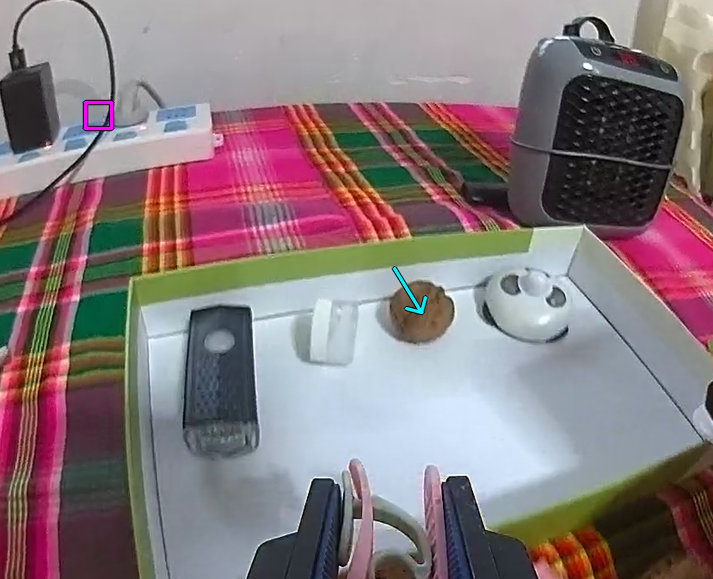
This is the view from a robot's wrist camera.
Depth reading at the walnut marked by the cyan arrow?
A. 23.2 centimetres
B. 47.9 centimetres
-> A
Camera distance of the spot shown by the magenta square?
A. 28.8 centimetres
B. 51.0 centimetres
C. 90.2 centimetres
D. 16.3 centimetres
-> B
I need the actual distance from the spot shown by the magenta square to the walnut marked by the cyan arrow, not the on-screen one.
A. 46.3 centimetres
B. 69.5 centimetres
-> A
